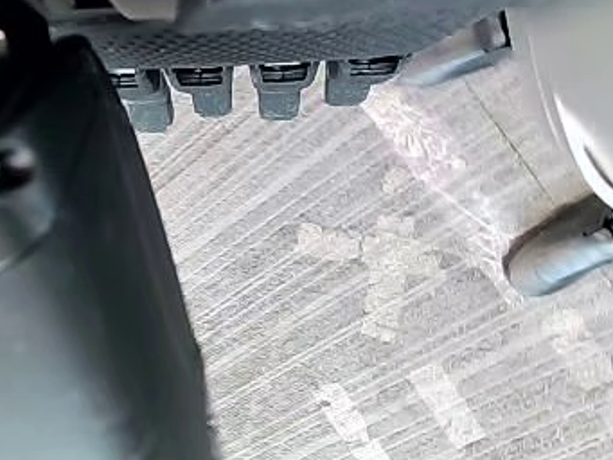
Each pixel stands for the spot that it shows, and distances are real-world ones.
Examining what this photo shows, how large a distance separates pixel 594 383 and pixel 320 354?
0.966 feet

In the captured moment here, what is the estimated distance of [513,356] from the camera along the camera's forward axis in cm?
64.7

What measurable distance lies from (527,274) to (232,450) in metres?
0.438

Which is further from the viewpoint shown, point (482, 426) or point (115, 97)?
point (482, 426)

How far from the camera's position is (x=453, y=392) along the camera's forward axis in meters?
0.671

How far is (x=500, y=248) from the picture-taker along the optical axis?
61.5 cm

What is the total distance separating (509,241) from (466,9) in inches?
22.55

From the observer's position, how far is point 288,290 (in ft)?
2.173

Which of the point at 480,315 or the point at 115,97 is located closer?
the point at 115,97

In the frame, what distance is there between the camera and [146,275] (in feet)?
0.192

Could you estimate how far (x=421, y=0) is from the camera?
66 mm

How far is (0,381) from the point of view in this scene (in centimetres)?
4.7

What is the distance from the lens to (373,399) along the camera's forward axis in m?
0.689

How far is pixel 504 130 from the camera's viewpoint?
580 mm

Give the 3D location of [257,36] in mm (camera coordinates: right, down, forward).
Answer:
(-8, -30, 83)

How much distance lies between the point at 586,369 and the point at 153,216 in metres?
0.672

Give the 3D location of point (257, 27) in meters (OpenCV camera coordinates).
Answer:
(-0.006, -0.026, 0.070)

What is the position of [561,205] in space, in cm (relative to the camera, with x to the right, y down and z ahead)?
(25.5, -2.5, 59.4)

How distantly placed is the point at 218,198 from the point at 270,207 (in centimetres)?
6.4

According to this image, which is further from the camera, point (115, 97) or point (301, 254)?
point (301, 254)

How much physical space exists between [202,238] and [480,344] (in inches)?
13.48
